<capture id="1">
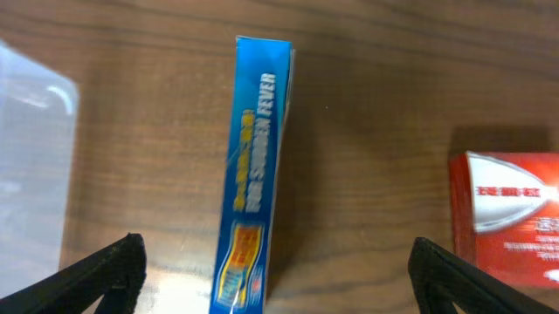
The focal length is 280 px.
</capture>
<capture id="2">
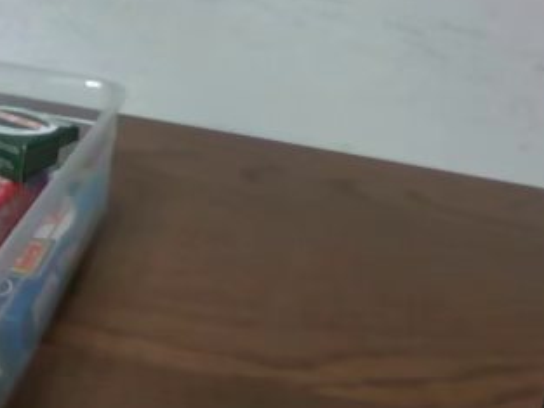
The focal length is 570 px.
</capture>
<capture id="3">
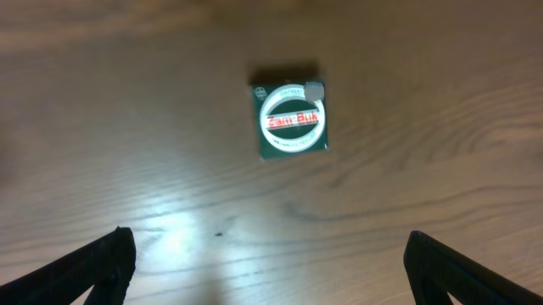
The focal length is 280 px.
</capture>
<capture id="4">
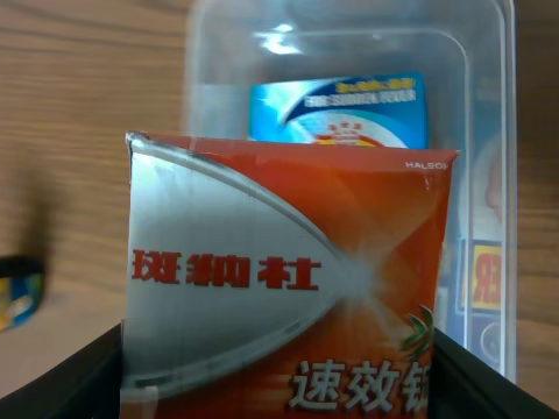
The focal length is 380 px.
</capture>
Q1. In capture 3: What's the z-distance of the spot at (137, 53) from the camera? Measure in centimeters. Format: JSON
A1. {"answer_cm": 22.3}

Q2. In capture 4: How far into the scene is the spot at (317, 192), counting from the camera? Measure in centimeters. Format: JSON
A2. {"answer_cm": 7.5}

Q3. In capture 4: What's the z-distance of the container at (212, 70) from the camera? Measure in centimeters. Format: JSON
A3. {"answer_cm": 26.9}

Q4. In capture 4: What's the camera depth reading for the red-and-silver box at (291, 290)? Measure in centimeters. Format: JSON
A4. {"answer_cm": 7.3}

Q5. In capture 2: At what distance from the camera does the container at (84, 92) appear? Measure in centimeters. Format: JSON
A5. {"answer_cm": 41.2}

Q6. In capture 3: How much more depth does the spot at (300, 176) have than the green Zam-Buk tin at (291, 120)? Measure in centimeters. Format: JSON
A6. {"answer_cm": 4.8}

